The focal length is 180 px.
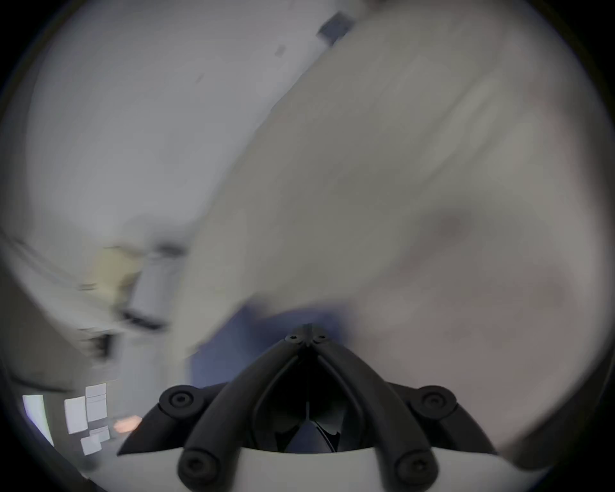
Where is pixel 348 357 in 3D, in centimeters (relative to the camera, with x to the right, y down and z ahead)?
(1.8, 4.8, 6.9)

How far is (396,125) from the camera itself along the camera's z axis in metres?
0.163

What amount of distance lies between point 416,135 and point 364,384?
0.217 m

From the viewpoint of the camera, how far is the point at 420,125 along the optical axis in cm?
14.7

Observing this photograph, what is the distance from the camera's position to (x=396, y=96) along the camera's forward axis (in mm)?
173

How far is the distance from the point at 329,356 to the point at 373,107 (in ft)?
0.900

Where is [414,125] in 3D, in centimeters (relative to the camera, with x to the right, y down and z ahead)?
(11.9, -13.6, 15.2)

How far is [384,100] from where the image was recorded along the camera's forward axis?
0.594 feet

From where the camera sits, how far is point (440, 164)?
0.429 feet

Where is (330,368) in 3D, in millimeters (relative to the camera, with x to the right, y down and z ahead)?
(10, 51, 66)

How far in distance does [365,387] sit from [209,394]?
60mm

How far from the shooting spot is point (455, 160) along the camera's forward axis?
0.122 metres

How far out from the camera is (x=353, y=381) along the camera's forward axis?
2.16 inches

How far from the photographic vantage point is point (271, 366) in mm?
65

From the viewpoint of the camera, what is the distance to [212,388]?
0.176 ft

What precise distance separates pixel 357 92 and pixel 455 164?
196 mm
